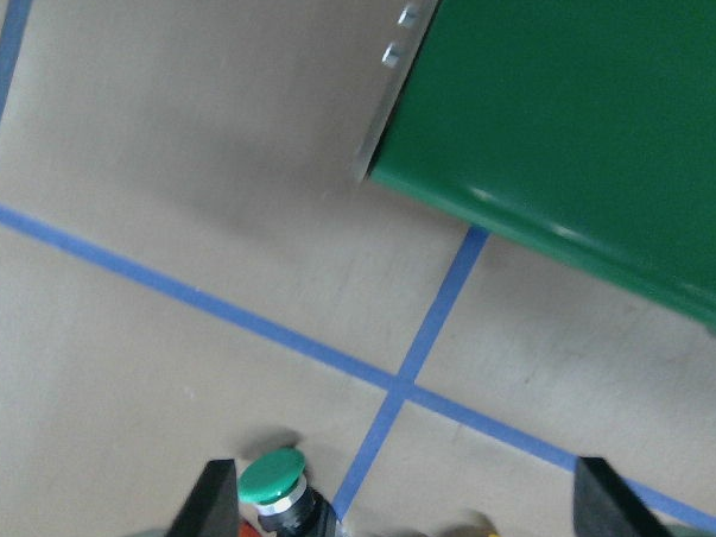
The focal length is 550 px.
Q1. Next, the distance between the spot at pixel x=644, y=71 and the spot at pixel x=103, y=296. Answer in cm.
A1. 26.3 centimetres

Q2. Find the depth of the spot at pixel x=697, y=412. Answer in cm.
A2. 28.4 centimetres

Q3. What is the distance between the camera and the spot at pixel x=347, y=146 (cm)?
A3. 26.0 centimetres

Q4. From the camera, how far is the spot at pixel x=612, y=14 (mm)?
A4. 174 millimetres

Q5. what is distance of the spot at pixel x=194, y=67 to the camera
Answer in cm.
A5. 25.6 centimetres

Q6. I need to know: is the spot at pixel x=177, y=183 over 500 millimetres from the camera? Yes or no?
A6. no

